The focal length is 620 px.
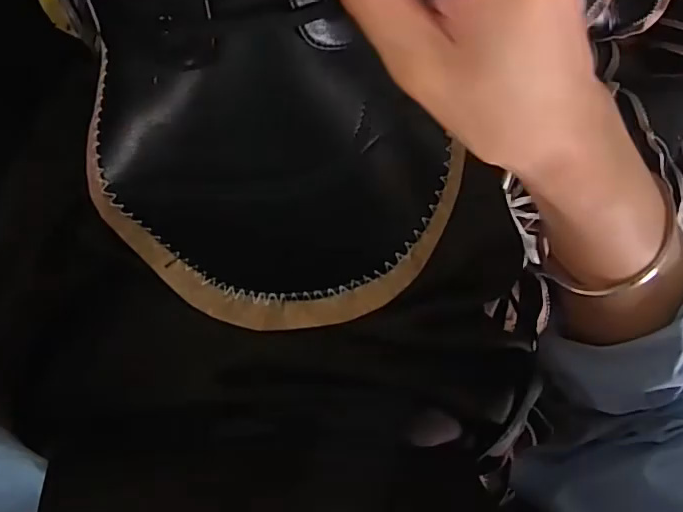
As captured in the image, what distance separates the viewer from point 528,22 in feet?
0.448

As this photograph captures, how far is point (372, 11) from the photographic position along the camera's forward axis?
152 mm

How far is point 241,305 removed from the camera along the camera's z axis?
11.33 inches

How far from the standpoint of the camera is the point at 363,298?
28.2 cm
